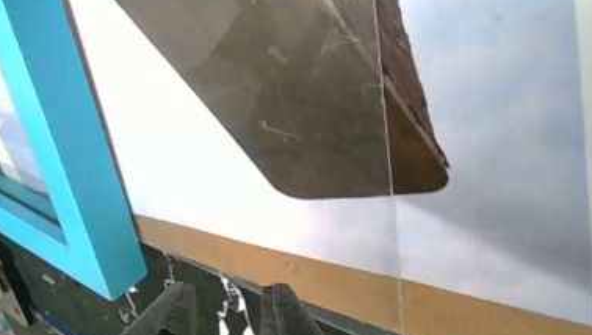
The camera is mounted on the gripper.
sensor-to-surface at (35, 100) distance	22.1 centimetres
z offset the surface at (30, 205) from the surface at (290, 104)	13.0 centimetres
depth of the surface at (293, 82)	17.3 centimetres
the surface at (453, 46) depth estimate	14.0 centimetres
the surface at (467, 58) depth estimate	13.9 centimetres
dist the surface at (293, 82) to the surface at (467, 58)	4.9 centimetres
